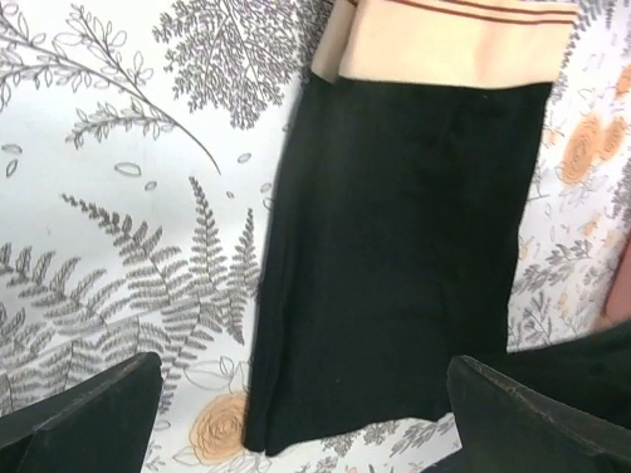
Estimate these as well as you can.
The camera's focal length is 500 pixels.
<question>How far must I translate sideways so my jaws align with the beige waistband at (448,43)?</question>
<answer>Should be 5.7 cm right.</answer>
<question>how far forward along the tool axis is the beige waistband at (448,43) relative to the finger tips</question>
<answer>Roughly 12.7 cm ahead of the tips.</answer>
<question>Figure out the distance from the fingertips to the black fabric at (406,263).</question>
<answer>It's 12.5 cm.</answer>
